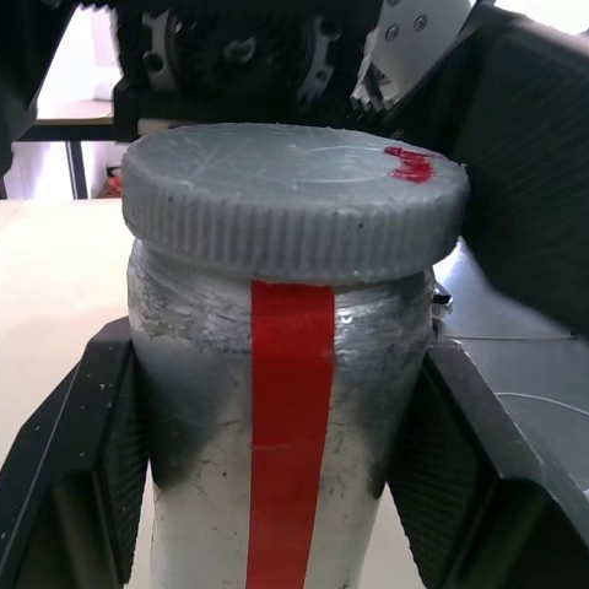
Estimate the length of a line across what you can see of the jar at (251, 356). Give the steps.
Physical span ≈ 4.1 cm
Edge pixels: (136, 356), (422, 356)
Span in pixels = 422 - 136 = 286 px
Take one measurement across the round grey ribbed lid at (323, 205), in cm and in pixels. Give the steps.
Physical span ≈ 4.4 cm
Edge pixels: (123, 191), (460, 215)
Span in pixels = √((460 - 123)² + (215 - 191)²) = 338 px
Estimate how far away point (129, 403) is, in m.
0.071
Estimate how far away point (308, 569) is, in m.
0.077
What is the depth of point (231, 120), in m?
0.104
